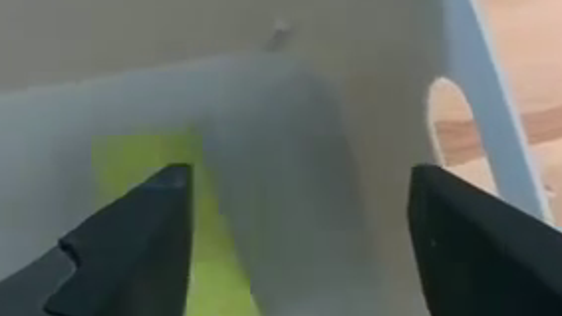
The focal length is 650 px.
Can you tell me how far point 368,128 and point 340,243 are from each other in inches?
1.46

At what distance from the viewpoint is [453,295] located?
0.307 feet

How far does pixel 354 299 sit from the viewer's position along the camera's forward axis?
0.647 ft

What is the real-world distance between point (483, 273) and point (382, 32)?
0.321 feet

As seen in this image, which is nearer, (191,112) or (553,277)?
(553,277)

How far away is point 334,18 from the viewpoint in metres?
0.184

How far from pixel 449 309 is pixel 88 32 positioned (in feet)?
0.373

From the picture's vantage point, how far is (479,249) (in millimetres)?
85

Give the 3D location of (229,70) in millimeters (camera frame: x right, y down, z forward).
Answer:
(-16, -28, 201)

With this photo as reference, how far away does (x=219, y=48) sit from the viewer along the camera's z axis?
197 mm

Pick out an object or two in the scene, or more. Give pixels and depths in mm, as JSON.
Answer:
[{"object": "yellow-green block", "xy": [207, 263], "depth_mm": 182}]

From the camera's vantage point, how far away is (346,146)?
0.669ft

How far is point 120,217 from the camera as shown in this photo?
82 millimetres

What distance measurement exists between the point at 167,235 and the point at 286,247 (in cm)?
11.5

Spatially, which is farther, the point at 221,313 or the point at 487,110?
the point at 221,313

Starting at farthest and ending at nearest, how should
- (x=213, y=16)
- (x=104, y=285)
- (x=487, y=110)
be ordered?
(x=213, y=16)
(x=487, y=110)
(x=104, y=285)

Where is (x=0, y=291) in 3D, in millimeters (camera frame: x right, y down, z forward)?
(-28, 13, 65)

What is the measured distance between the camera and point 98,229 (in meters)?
0.079
